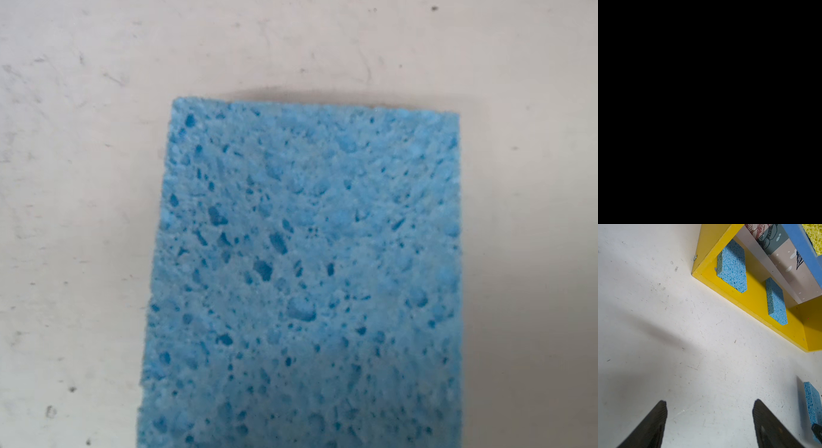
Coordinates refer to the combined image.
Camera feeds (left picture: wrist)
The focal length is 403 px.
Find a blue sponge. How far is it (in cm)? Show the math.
Pixel: (302, 334)
Edges: (143, 370), (461, 386)
Span in the image = √((461 - 143)² + (386 - 370)²) = 318 px
Real span ≈ 7.2 cm
Depth = focal length × real span / span in the image = 403 × 7.2 / 318 = 9.1 cm
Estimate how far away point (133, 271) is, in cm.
13.3
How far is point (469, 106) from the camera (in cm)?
13.3
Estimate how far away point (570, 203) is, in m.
0.127
